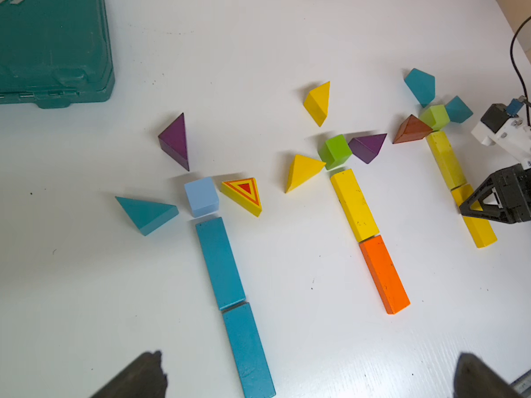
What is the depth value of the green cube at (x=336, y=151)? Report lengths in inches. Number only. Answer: 15.3
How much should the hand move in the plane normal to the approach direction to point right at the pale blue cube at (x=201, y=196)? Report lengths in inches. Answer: 4.5 left, 2.0 down
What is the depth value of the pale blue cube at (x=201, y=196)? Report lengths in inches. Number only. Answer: 12.5
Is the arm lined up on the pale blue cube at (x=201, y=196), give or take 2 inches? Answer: No.
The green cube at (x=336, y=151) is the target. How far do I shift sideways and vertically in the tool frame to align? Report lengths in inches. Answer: 1.4 right, 1.3 down
